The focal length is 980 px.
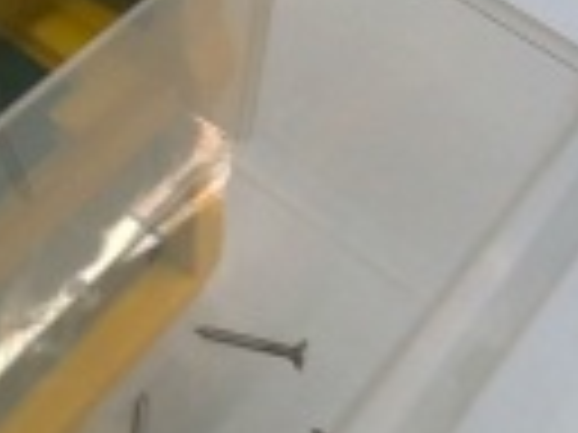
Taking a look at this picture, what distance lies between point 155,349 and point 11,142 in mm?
192

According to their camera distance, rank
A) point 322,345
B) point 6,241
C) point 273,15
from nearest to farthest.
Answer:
point 6,241 < point 273,15 < point 322,345

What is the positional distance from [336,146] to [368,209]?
0.058 ft

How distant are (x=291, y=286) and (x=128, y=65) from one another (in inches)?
7.56

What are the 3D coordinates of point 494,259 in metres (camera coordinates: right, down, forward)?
(0.029, 0.006, 0.141)

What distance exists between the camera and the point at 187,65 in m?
0.192

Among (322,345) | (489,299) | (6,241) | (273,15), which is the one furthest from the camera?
(322,345)

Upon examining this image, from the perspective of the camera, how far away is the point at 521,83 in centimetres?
17.4

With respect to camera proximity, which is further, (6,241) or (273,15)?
(273,15)

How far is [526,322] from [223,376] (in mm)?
201

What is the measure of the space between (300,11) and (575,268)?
0.692 ft

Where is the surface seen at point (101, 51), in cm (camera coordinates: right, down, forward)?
(-3.1, -2.7, 16.1)

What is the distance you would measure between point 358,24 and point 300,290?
0.177m

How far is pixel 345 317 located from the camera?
1.152ft

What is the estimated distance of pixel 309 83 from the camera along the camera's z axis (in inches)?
8.37

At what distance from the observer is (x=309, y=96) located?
0.709ft

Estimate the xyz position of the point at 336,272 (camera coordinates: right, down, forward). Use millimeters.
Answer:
(17, 21, 362)

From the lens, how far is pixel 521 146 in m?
0.184

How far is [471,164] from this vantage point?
19.6 cm

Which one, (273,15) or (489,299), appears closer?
(489,299)

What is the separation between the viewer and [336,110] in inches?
8.40

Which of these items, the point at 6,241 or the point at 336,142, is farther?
the point at 336,142

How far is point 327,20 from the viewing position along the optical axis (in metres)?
0.195
